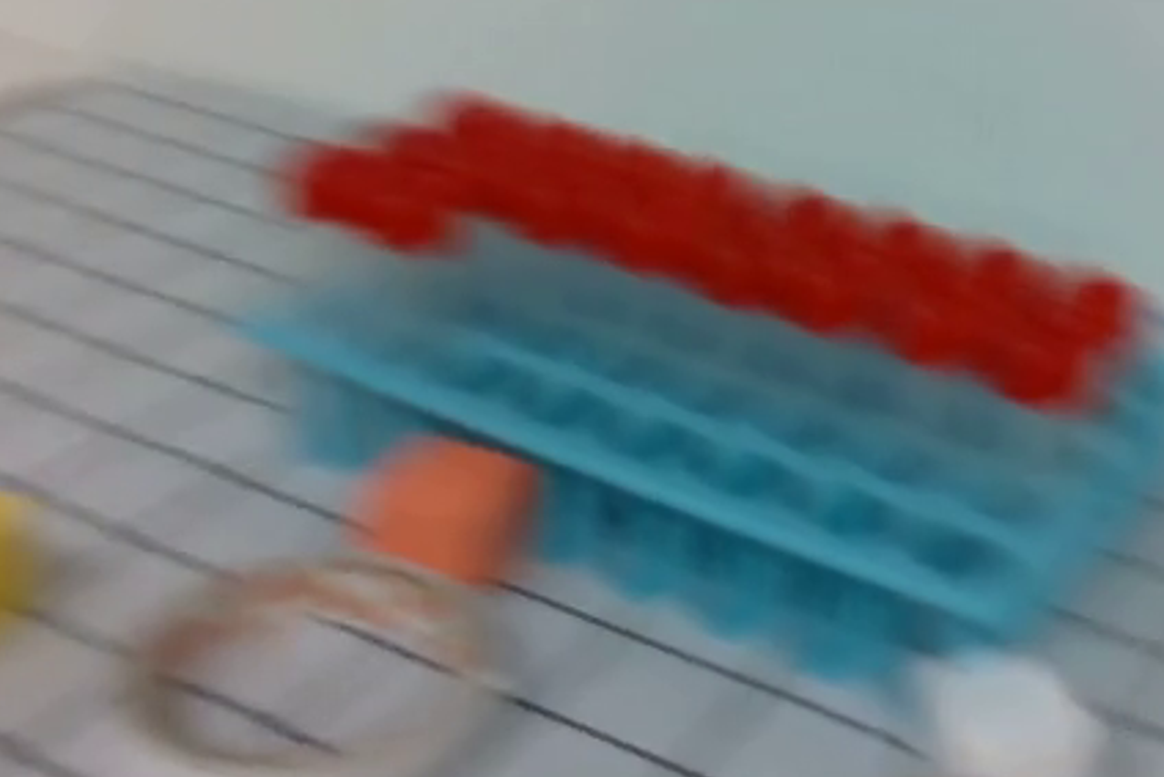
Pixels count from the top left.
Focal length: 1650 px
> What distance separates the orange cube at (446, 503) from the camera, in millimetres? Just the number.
412
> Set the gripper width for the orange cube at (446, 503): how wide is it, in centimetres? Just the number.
4.3
